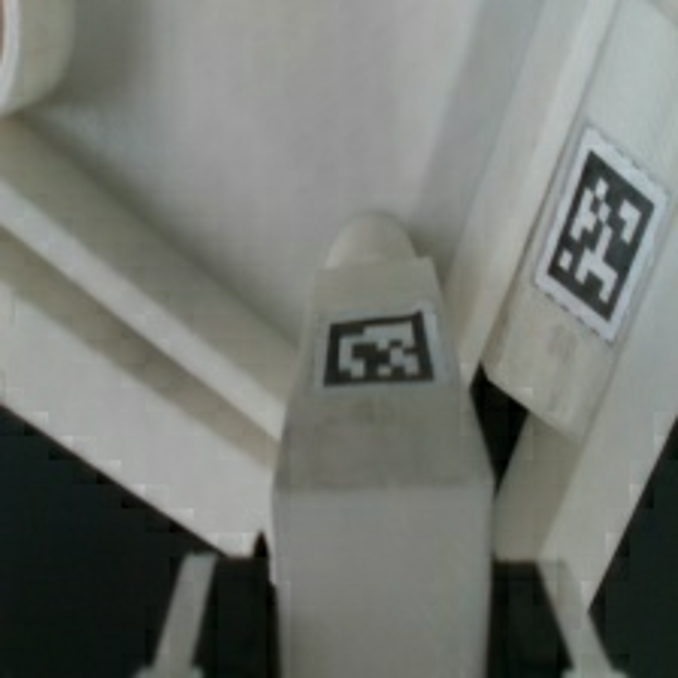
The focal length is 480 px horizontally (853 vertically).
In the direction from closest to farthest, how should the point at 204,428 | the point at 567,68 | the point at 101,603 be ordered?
the point at 567,68 → the point at 204,428 → the point at 101,603

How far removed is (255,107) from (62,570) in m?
0.125

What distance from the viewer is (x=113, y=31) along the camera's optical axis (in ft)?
0.452

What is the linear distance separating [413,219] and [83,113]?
0.330ft

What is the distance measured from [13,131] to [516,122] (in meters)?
0.144

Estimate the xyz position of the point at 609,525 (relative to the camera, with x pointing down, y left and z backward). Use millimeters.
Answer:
(32, -78, -141)

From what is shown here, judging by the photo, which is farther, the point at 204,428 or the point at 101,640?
the point at 101,640

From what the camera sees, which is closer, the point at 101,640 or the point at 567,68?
the point at 567,68

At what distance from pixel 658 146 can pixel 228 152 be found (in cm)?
11.7

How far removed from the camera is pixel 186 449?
13.8 cm

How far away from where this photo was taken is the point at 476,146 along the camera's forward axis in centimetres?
14.4

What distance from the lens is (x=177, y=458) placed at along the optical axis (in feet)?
0.453

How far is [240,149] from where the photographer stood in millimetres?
145

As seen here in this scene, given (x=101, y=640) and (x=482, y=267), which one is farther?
(x=101, y=640)

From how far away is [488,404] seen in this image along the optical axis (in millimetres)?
166

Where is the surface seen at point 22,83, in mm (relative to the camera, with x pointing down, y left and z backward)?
(-39, 88, -131)

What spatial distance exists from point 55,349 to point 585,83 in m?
0.143

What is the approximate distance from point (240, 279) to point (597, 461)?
11.1 centimetres

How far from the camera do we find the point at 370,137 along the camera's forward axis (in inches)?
5.68

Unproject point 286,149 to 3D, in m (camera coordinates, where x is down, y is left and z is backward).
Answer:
(-0.031, 0.018, -0.145)

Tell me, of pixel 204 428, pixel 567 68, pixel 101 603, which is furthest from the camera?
pixel 101 603

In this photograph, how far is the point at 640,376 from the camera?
13.2cm

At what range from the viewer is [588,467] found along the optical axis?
0.137m
